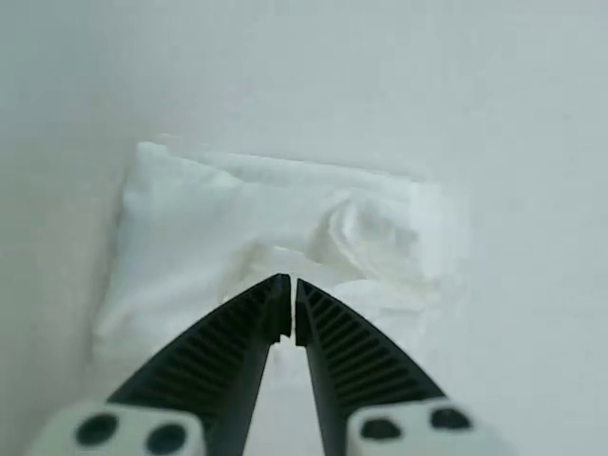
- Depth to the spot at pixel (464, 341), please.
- 238 mm.
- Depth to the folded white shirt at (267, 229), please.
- 236 mm.
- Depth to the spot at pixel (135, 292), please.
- 238 mm.
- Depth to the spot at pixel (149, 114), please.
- 236 mm.
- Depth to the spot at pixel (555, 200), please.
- 236 mm.
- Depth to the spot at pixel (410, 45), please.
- 234 mm.
